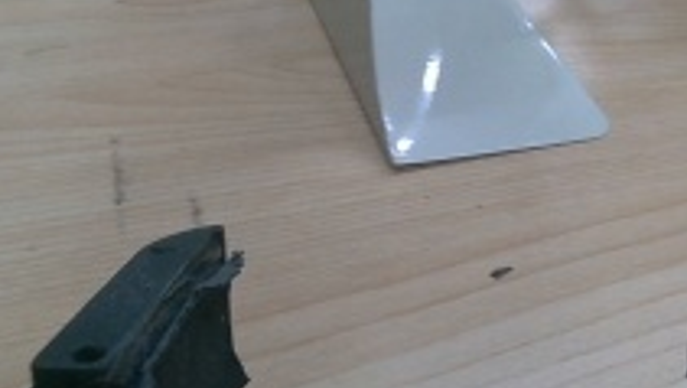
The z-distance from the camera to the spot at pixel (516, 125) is 9.6 inches.
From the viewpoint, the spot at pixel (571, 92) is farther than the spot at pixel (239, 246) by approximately 2.2 inches.
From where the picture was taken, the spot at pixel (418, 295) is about 7.6 inches away.
